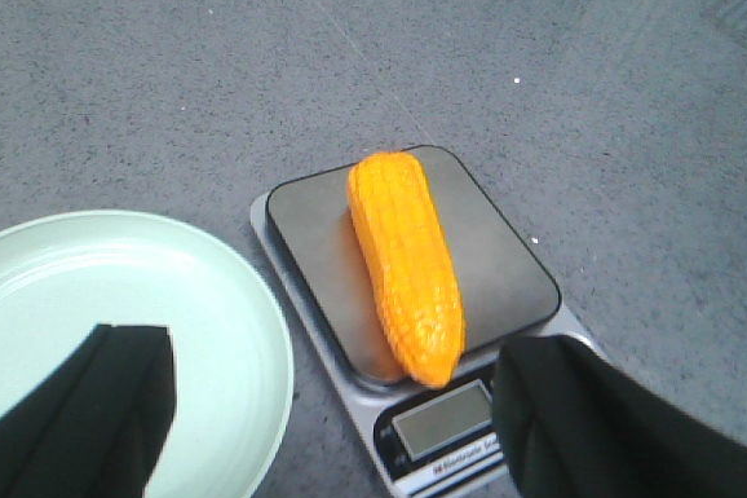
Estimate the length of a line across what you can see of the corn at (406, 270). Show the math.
Actual size ~ 4.2 cm
Opposite edges: (371, 280), (451, 258)
Apparent size = sqrt((451 - 371)**2 + (280 - 258)**2) = 83 px
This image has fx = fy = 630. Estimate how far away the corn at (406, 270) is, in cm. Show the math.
Depth = focal length * actual size / apparent size = 630 * 4.2 / 83 = 31.9 cm
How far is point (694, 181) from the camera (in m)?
0.481
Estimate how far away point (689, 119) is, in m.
0.530
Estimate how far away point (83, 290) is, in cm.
34.6
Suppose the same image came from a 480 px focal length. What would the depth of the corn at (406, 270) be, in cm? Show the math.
Depth = focal length * actual size / apparent size = 480 * 4.2 / 83 = 24.3 cm
